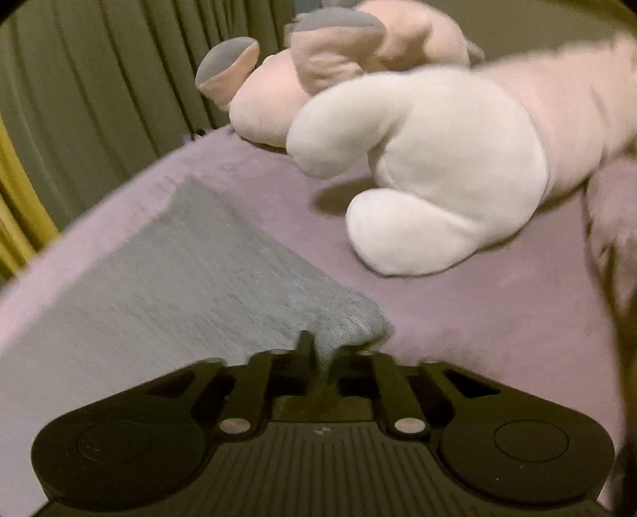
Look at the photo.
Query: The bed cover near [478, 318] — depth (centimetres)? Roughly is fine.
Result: 18
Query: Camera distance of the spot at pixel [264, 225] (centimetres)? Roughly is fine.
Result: 29
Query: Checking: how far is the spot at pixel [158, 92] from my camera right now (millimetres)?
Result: 968
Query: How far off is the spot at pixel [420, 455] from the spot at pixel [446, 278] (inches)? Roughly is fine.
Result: 7
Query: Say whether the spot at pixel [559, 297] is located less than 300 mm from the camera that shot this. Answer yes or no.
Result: yes
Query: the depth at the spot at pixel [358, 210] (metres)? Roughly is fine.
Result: 0.20
